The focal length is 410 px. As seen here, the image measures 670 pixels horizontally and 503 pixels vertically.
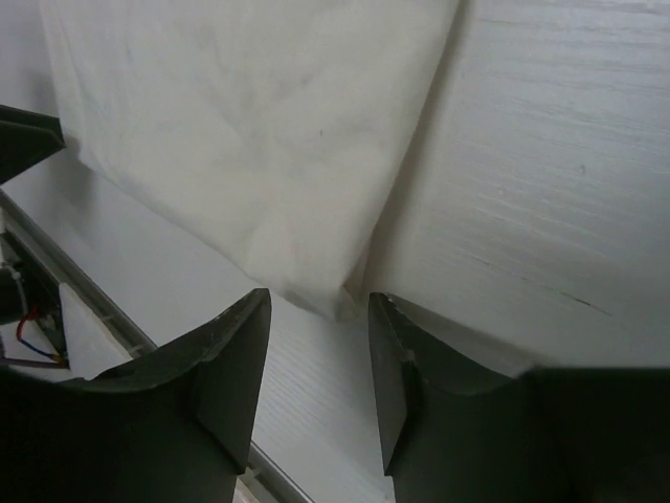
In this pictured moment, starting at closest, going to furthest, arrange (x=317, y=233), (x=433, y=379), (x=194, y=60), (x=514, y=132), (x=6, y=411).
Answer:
(x=6, y=411) → (x=433, y=379) → (x=514, y=132) → (x=317, y=233) → (x=194, y=60)

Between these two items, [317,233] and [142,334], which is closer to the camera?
[317,233]

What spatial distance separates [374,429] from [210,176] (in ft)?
0.45

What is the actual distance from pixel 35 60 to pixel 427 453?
40.1cm

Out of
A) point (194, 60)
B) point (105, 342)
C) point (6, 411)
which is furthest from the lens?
point (105, 342)

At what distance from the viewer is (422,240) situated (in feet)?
0.43

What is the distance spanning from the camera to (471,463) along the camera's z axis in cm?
5.6

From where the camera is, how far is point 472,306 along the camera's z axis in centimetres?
12.6

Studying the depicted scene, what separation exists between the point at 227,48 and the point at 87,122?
165 millimetres

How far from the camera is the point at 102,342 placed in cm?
34.7

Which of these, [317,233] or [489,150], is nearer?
[489,150]

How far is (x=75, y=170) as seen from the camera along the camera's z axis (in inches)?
12.42

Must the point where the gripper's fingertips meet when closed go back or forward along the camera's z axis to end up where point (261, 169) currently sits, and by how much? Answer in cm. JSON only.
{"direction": "forward", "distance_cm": 2.4}

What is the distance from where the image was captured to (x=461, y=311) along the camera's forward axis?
0.13 metres

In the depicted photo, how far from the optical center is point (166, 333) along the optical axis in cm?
27.6

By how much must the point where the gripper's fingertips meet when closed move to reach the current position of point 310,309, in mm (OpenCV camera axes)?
(-4, 5, 21)

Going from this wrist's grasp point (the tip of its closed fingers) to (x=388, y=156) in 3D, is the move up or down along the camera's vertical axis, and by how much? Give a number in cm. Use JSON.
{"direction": "up", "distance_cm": 4.9}

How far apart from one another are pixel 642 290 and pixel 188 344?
0.11 m

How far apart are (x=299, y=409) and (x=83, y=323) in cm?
27.3

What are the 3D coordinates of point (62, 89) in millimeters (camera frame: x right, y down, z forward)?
(-196, -120, 290)

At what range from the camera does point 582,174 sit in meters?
0.10

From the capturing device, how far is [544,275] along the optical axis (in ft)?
0.36

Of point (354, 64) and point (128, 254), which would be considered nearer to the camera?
point (354, 64)

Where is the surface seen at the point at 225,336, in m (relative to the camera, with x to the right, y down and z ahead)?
(-0.027, 0.019, 0.100)

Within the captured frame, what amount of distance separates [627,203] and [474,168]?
38 millimetres

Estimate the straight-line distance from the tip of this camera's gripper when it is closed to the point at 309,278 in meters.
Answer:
0.02

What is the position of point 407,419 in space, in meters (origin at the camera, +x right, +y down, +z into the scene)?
(0.015, 0.033, 0.083)
